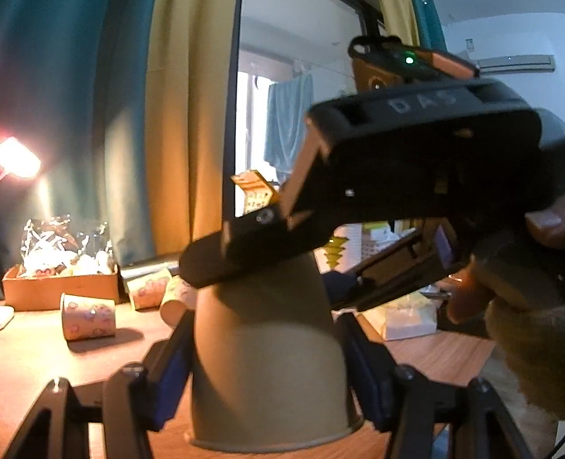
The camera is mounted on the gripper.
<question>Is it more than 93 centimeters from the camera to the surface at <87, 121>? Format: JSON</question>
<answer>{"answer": false}</answer>
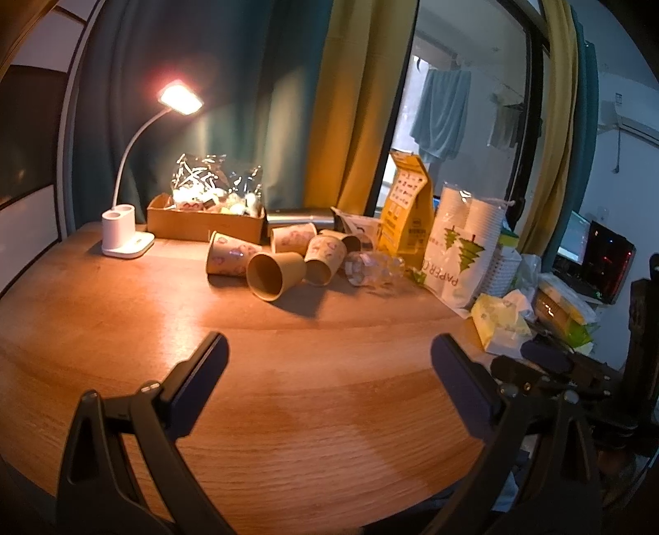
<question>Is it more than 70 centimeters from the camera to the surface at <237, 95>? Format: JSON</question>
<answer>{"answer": false}</answer>
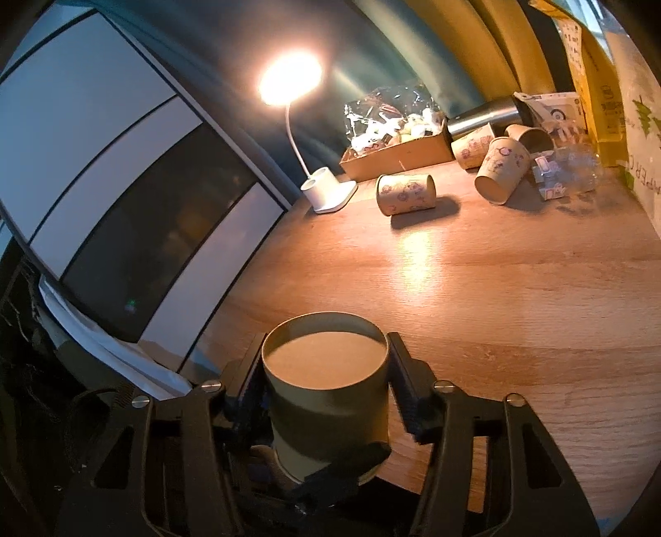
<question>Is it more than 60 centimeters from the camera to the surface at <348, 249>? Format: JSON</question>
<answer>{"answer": false}</answer>
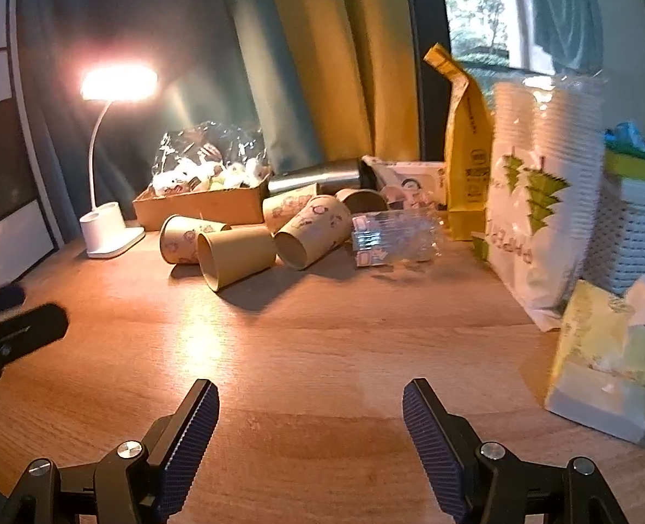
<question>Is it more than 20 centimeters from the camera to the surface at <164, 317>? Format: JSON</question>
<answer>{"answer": true}</answer>
